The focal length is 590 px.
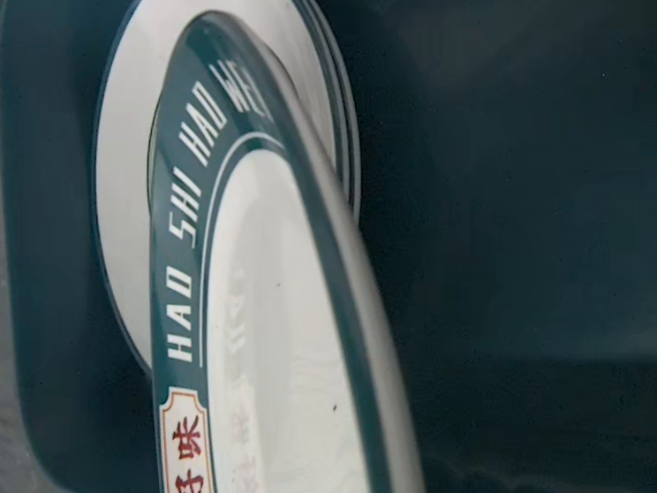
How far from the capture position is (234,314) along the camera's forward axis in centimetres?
20.4

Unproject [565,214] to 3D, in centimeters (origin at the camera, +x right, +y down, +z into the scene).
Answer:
(8.1, -1.0, 19.1)

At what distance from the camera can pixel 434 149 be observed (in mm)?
228

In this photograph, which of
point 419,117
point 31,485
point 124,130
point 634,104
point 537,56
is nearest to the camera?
point 634,104

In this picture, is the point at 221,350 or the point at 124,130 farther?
the point at 124,130

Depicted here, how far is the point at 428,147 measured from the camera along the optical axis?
0.229 meters

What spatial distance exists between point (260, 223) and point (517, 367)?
0.340ft

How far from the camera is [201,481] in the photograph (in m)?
0.230

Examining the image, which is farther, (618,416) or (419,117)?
(419,117)

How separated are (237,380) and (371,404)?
0.146 m

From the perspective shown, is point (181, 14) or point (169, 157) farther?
point (181, 14)

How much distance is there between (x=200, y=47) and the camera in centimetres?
16.9

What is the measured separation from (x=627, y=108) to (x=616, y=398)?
8.8cm

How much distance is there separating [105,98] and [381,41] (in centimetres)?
16.9

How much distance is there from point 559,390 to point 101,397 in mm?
253

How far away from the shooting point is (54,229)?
347 millimetres

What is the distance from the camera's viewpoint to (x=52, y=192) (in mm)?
347

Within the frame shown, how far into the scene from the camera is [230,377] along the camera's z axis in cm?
21.0

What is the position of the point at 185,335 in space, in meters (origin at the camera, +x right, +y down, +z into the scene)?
(-0.050, 0.030, 0.231)

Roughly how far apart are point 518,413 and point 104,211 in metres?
0.244

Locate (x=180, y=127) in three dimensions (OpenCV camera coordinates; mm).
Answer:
(-45, -36, 197)

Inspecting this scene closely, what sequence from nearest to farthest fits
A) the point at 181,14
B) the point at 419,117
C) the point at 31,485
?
the point at 419,117 → the point at 181,14 → the point at 31,485

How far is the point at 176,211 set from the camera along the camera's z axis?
0.218 metres
